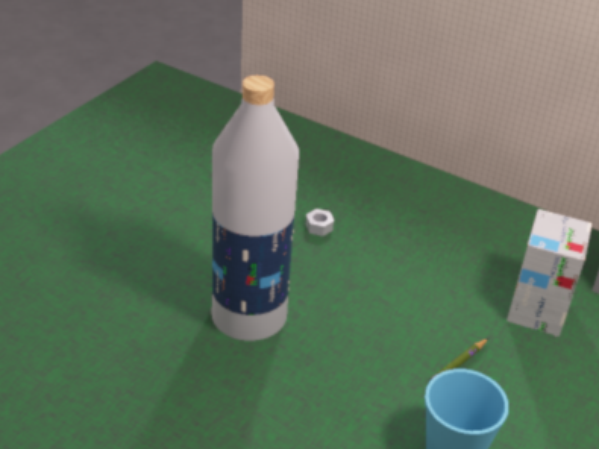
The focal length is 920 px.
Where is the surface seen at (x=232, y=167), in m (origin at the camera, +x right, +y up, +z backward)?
(-0.066, 0.056, -0.920)

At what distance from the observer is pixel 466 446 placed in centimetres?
88.7

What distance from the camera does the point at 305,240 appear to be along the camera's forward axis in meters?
1.208

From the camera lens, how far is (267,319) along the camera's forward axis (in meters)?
1.048

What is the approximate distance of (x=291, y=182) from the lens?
0.950 m

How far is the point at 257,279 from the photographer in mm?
1004

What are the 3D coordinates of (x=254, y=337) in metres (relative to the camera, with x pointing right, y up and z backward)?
(-0.052, -0.129, -1.059)

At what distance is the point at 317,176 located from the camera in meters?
1.321

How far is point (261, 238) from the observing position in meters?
0.969

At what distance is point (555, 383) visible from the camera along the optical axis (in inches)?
40.78

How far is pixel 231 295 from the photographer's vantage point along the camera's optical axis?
1.024m
